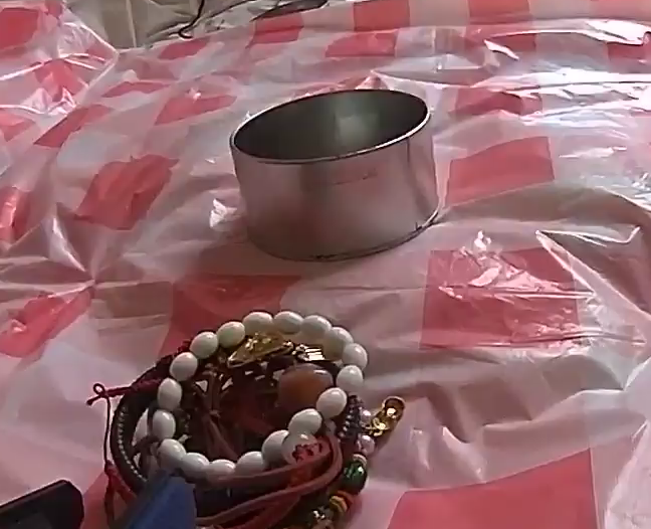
What's the distance to the point at (0, 349) from the camera position? Measure in meters. Digits only.
=> 0.28
does the tin seen at (333, 174) exceed 0.1 m in distance from the camera
Answer yes or no.
=> Yes
Camera-to-point at (375, 76) range? Measure in meters. Digits only.
=> 0.44
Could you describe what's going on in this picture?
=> A round, open metal container sits on a shiny, wrinkled plastic cover with red and white checks. In front of it is a pile of bracelets, including one made of white beads and others with cords and gold-coloured pieces. Dark and blue objects poke in at the bottom left corner.
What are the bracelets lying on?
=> A checked plastic cover
0.09 m — is the point at (580, 501) closer than that to the camera? Answer yes or no.
=> No
